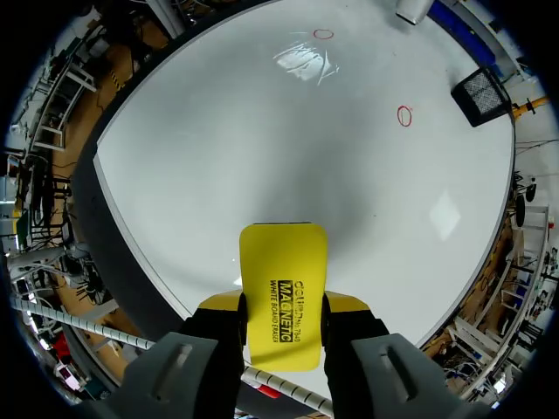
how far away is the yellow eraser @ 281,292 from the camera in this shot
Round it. 9 centimeters.
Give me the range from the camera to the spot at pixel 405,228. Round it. 16 centimeters.
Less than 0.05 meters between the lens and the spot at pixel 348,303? No.
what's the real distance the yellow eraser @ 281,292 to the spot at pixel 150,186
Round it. 18 centimeters.
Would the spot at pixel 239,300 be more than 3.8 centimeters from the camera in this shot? Yes.
